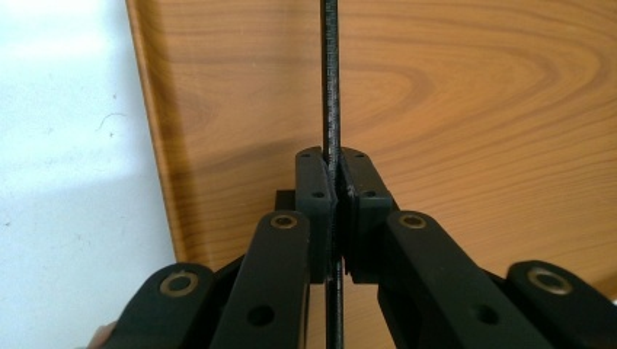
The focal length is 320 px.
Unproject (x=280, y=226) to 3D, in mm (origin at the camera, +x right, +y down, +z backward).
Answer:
(-6, 12, -71)

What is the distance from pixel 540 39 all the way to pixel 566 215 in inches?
3.78

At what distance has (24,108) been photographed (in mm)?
99

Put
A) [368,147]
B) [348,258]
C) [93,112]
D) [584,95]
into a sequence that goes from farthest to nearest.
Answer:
[584,95]
[368,147]
[93,112]
[348,258]

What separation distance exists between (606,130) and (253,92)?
20.5cm

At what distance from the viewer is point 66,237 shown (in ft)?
0.330

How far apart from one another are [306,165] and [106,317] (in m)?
0.083

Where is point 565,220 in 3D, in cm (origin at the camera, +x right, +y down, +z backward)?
(13.7, 2.5, -16.5)

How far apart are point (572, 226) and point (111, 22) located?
0.762 feet

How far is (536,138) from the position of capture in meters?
0.162

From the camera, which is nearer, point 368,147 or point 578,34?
point 368,147

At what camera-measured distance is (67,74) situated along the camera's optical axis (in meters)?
0.103

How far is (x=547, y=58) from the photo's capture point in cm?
17.0

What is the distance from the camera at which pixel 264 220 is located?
71mm

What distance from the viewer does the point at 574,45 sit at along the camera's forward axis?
0.587 feet

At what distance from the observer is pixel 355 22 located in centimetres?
13.0

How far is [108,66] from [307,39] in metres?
0.072

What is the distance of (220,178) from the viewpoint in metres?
0.106

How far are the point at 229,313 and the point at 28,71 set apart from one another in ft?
0.351

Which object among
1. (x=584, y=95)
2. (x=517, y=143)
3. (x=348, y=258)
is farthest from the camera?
(x=584, y=95)

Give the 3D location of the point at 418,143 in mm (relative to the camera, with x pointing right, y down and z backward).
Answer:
(48, -13, -136)

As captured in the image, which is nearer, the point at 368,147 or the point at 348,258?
the point at 348,258

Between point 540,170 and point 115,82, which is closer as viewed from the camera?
point 115,82
